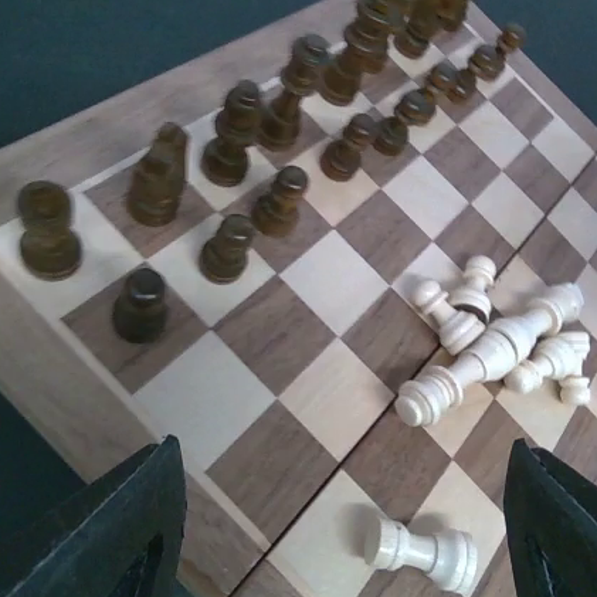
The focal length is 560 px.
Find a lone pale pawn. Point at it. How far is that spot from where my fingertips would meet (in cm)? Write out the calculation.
Where the fingertips would meet: pixel (347, 476), depth ~ 9.6 cm
Lone pale pawn: pixel (424, 555), depth ~ 15.9 cm
Ahead = object depth - fingertip depth = 15.9 - 9.6 = 6.3 cm
Right of the fingertips ~ 2.3 cm
Down from the fingertips ~ 4.5 cm
Straight-line distance = sqrt(ahead**2 + right**2 + down**2) = sqrt(6.3**2 + 2.3**2 + 4.5**2) = 8.1 cm
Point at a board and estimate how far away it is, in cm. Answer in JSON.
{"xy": [329, 281], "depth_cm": 19.7}
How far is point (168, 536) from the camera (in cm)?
8.7
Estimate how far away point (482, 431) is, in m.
0.198
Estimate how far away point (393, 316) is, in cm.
20.1
